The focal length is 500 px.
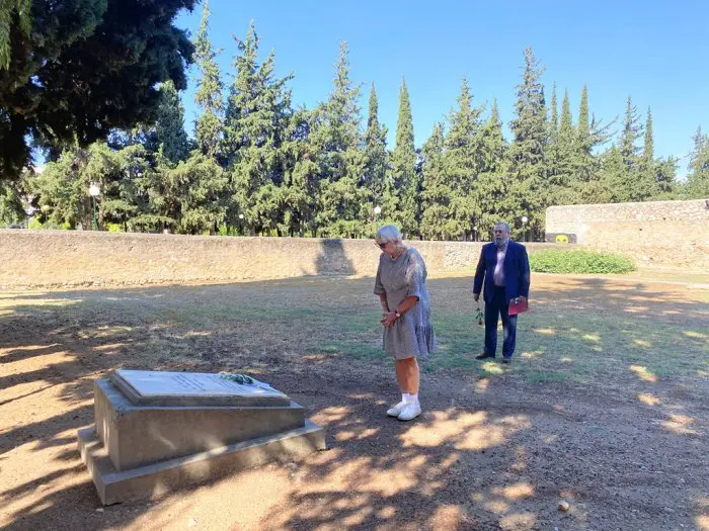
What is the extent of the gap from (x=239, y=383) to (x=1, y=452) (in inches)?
64.5

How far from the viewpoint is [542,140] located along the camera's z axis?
49.0 metres

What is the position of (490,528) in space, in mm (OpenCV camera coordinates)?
(663, 1282, 2422)

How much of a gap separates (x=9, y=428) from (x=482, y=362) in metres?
4.57

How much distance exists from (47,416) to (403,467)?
2.95 m

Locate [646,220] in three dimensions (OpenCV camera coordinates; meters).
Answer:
(17.23, -2.63, 29.34)

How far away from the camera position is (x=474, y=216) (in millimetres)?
40812

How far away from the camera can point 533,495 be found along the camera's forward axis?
2.74 metres

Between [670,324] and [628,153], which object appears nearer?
[670,324]

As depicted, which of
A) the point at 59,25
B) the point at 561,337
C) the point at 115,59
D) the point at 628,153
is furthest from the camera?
the point at 628,153

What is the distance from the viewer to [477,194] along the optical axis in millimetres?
40031

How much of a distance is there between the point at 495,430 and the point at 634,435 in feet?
3.22

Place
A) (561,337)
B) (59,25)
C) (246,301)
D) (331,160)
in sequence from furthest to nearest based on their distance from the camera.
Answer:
1. (331,160)
2. (246,301)
3. (561,337)
4. (59,25)

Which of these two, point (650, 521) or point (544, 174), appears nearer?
point (650, 521)

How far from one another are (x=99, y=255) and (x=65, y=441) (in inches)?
520

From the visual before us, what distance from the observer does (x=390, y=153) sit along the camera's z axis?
40.7 m

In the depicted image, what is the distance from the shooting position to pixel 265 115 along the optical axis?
106 feet

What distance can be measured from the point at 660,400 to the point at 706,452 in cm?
121

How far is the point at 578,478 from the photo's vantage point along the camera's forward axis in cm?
293

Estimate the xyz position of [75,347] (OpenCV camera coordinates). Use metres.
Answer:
(-3.65, 1.07, 6.52)

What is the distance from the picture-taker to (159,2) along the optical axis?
248 inches

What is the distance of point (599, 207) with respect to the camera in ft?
104

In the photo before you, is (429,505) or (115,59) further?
(115,59)
